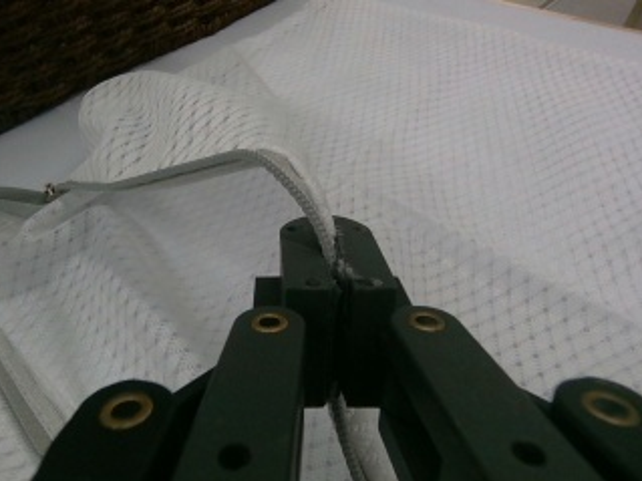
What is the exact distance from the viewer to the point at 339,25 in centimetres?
32.4

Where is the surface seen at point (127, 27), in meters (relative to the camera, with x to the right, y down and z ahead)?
(-0.120, -0.132, 0.264)

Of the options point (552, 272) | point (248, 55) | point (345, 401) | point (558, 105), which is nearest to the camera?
point (345, 401)

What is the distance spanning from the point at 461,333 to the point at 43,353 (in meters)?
0.148

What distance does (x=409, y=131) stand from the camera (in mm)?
234

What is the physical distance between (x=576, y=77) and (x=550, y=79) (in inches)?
0.60

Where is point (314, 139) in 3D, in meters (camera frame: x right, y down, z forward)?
(-0.003, -0.053, 0.230)

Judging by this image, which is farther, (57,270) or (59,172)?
(59,172)

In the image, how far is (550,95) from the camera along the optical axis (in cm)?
25.4

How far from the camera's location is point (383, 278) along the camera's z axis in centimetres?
8.4

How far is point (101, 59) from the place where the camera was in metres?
0.260

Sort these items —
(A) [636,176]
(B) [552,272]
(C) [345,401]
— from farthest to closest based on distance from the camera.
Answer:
(A) [636,176]
(B) [552,272]
(C) [345,401]

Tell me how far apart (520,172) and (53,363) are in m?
0.212

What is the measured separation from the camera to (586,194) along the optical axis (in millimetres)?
199

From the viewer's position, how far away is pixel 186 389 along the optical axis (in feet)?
0.207

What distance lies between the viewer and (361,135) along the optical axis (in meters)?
0.232

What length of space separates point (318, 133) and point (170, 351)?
137mm

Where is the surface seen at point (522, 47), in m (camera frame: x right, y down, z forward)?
(0.131, -0.127, 0.293)

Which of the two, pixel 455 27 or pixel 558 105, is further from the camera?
pixel 455 27

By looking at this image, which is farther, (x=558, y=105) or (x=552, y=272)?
(x=558, y=105)

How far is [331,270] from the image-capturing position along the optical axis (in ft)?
0.292

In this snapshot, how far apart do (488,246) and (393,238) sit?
0.038 m

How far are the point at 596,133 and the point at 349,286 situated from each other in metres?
0.208
